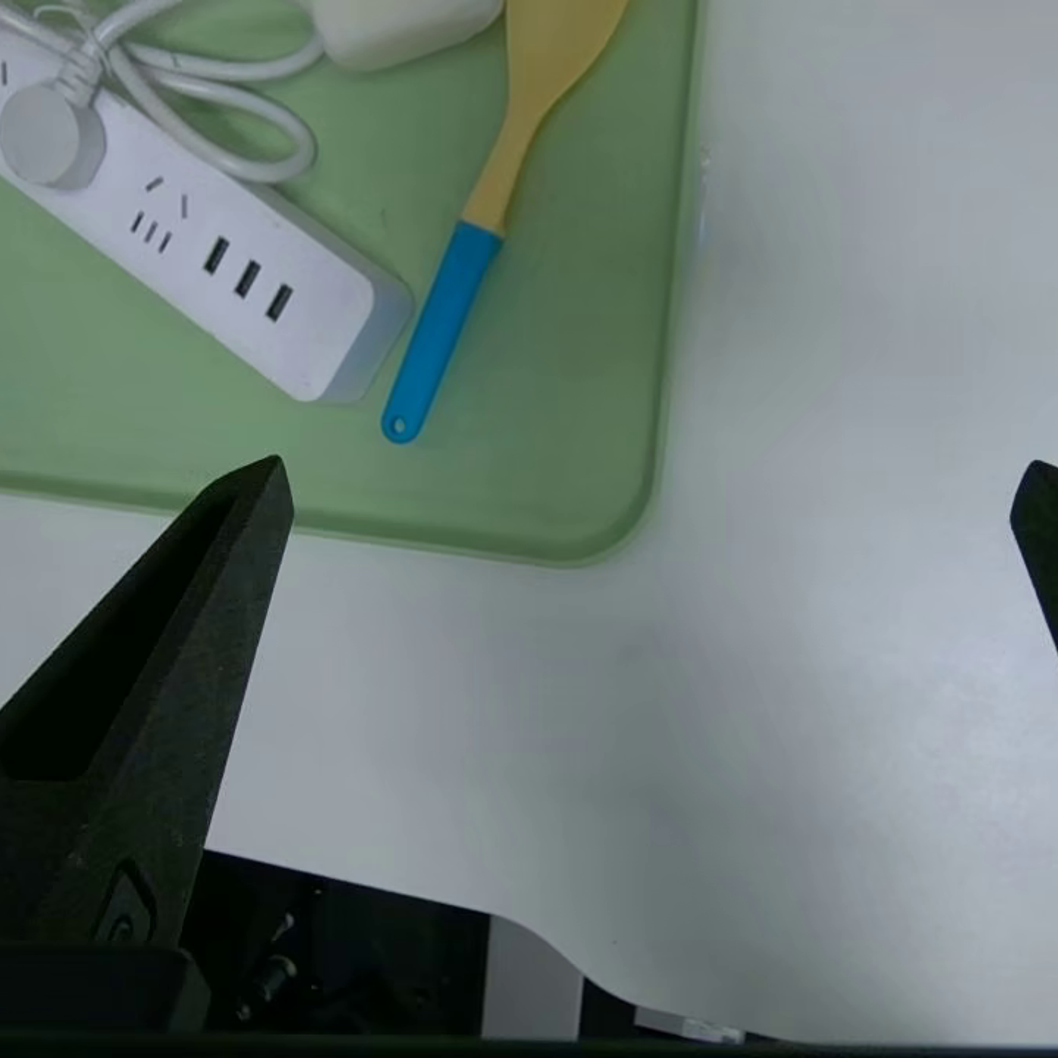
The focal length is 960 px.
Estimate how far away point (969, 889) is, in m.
0.322
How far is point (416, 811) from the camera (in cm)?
36.9
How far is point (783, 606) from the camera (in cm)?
32.4
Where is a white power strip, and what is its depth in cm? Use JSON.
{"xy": [300, 306], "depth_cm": 31.6}
